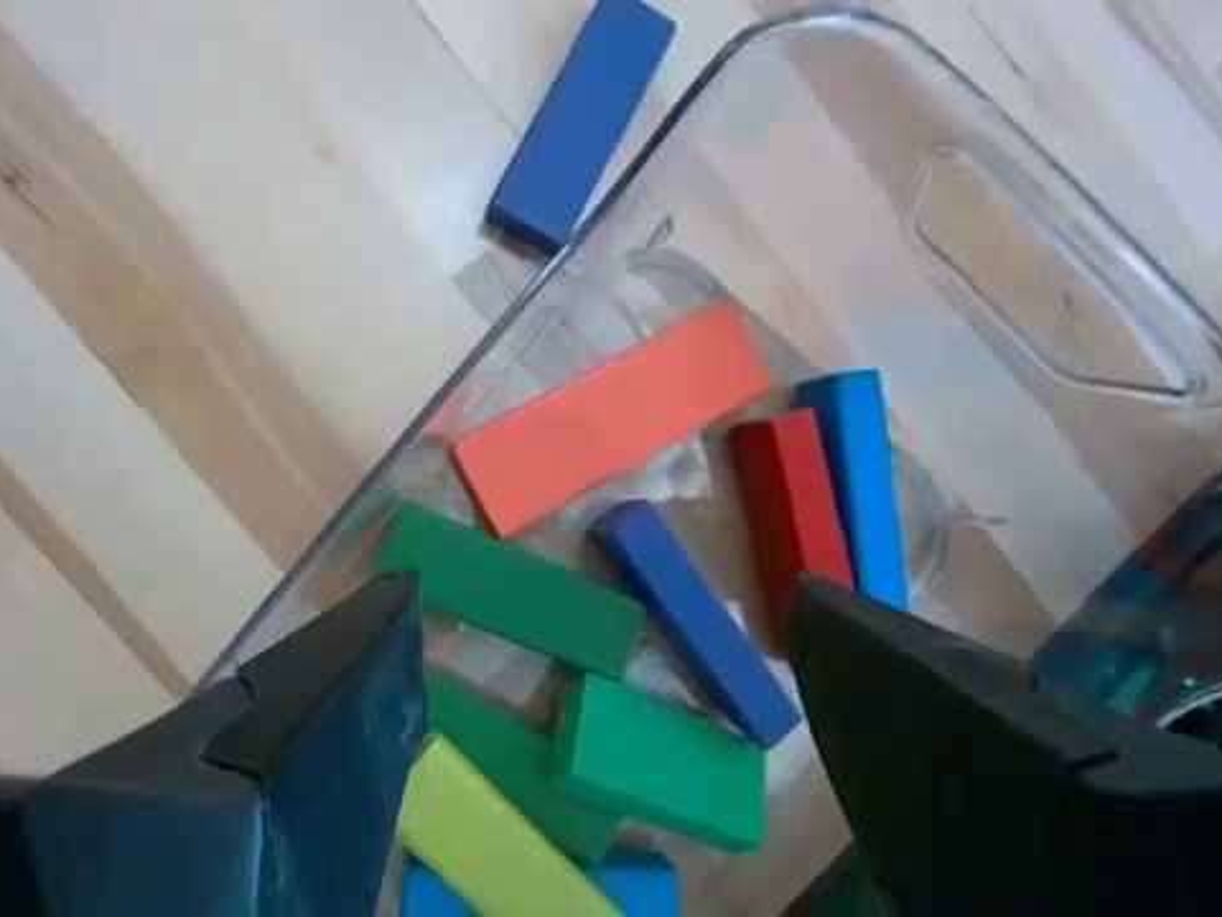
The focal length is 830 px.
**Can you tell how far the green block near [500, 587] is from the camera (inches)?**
~8.7in

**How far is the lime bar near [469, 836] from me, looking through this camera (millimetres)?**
~208mm

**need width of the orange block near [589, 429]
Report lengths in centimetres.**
~2.9cm

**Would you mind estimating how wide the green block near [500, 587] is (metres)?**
~0.022m

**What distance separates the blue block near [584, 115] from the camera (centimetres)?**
~23.4cm

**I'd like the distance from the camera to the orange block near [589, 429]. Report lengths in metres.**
~0.229m

